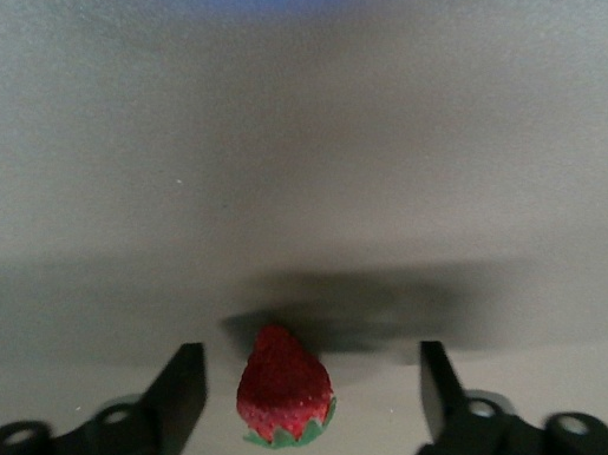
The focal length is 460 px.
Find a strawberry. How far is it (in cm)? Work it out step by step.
Pixel: (286, 402)
Opposite edges: (270, 445), (303, 347)
Apparent span = √((303 - 270)² + (445 - 347)²) = 103 px
True span ≈ 3.2 cm
Depth = focal length · true span / apparent span = 460 · 3.2 / 103 = 14.3 cm
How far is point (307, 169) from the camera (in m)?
0.129
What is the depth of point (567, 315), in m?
0.153
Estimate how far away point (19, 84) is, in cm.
11.9
